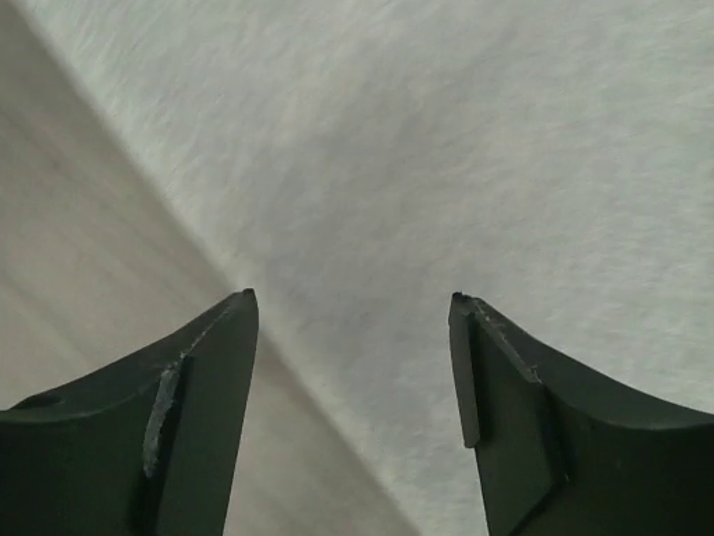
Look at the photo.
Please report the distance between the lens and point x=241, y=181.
21.5 centimeters.

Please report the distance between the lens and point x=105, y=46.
21.0 centimeters.

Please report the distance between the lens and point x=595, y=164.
21.8 centimeters.

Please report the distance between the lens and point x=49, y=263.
21.5 centimeters.

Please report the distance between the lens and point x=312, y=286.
21.8 centimeters.

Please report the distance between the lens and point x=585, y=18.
21.5 centimeters.

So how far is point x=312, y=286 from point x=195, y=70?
9.7 centimeters.

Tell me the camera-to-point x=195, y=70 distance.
21.2 centimeters.

